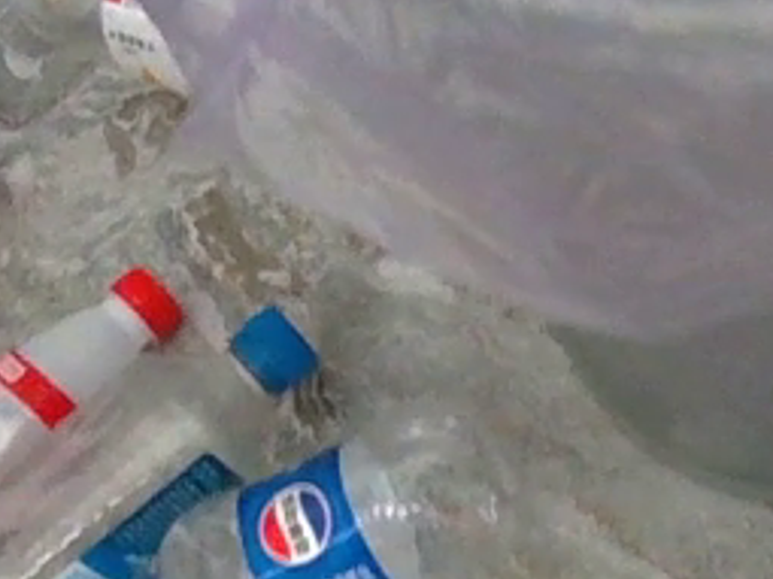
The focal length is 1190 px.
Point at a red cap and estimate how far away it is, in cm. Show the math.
Pixel: (140, 289)
Edge pixels: (124, 273), (178, 330)
Size in pixels = √((178 − 124)² + (330 − 273)²) = 79 px
True size ≈ 3.2 cm
Distance = focal length × true size ÷ size in pixels = 1190 × 3.2 ÷ 79 = 48.2 cm
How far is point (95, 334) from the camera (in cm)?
48.1
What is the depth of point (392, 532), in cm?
39.1
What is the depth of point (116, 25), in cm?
51.4
